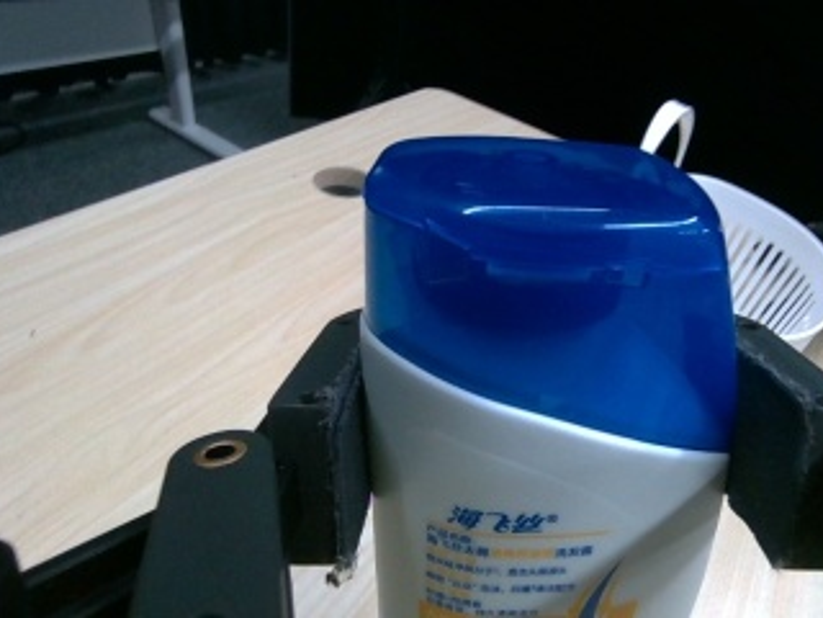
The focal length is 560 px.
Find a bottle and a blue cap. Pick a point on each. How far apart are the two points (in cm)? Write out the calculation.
Bottle: pixel (549, 361), depth ≈ 6.8 cm
Blue cap: pixel (549, 279), depth ≈ 6.5 cm
Offset in the image plane ≈ 1.0 cm
Depth offset = 6.8 − 6.5 = 0.3 cm
Distance = √(offset in the image plane² + depth offset²) = √(1.0² + 0.3²) = 1.0 cm
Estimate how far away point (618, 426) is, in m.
0.071
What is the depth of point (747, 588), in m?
0.267
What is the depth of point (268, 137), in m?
1.763
